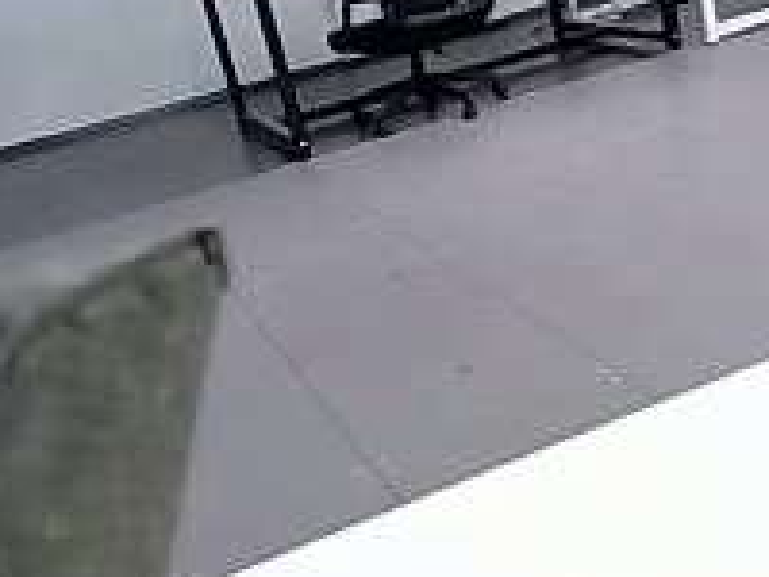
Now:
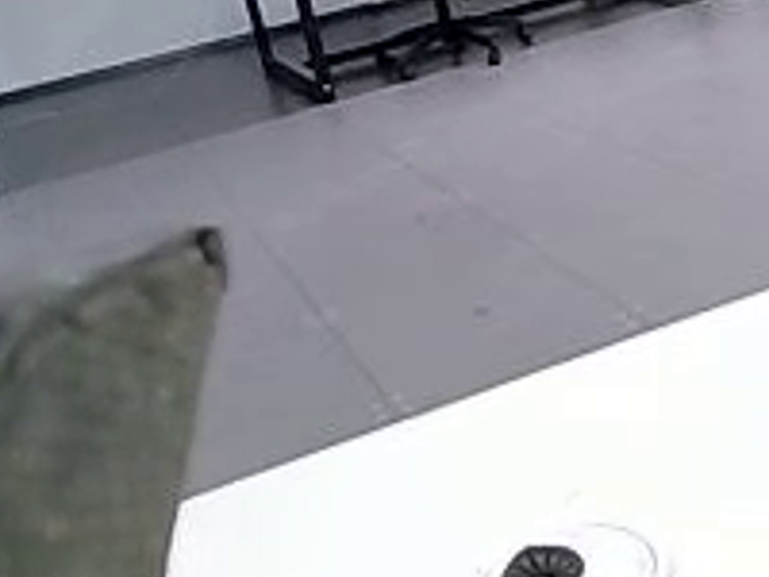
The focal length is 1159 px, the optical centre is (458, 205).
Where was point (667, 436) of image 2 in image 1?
[663, 518]
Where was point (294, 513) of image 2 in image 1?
out of view
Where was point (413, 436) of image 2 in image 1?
[407, 522]
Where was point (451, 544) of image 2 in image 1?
out of view
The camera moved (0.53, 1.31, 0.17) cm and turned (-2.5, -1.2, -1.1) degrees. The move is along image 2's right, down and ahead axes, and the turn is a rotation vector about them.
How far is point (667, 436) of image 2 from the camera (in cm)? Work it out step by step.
In image 1: (663, 518)
Lens distortion: small
Without the rotation = (663, 518) rotated by (2.5, 1.2, 1.1) degrees = (680, 469)
Disparity in y = 469 - 436 = 33 px
Pixels from centre = 469 - 205 = 264 px
Depth = (focal length * move down - pixels from centre * move ahead) / disparity = (1159 * 1.31 - 264 * 0.17) / 33 = (1518.29 - 44.88) / 33 = 1473.41 / 33 = 44.6 cm
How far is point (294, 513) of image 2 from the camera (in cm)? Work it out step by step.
In image 1: out of view, so can't triangulate
Depth by eye ≈ 43.2 cm
